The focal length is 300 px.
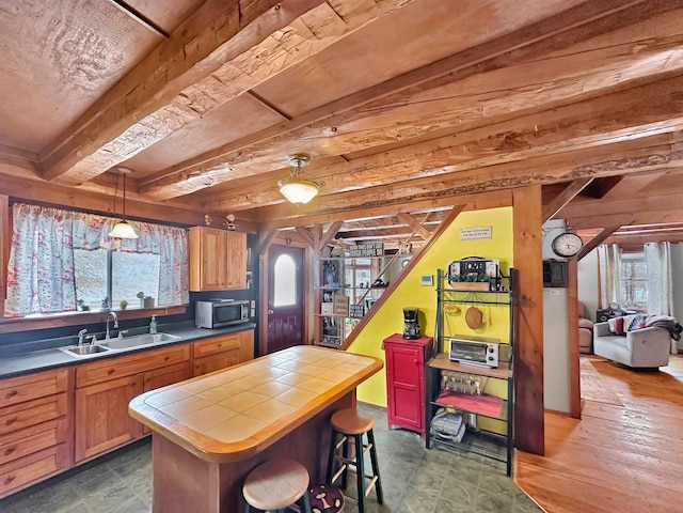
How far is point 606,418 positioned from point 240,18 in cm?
465

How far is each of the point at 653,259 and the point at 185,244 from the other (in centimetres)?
916

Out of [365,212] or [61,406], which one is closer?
[61,406]

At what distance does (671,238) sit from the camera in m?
6.28

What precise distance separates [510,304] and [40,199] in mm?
4196

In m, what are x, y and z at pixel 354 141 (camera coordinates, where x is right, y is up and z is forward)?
(0.08, 0.68, 1.77)

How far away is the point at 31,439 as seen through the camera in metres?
2.13

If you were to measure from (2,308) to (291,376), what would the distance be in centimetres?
229

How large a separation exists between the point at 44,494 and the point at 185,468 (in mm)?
1682

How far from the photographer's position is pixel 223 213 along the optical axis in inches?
163

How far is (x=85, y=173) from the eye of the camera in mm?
2232

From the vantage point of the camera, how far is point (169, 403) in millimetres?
1516

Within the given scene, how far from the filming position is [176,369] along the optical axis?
119 inches

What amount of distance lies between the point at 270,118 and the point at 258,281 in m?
3.29

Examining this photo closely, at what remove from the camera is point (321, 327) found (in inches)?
224

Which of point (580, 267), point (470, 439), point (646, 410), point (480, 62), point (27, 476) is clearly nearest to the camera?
point (480, 62)

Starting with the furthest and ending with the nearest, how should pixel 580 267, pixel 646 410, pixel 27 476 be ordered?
1. pixel 580 267
2. pixel 646 410
3. pixel 27 476

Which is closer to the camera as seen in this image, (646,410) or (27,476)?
(27,476)

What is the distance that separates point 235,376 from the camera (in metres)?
1.92

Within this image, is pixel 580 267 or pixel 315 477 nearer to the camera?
pixel 315 477

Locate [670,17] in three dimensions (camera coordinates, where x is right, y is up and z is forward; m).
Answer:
(1.07, 0.77, 0.97)

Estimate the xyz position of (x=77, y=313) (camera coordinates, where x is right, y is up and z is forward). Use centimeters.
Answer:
(-245, -53, 278)

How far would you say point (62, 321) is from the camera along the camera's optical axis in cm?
272
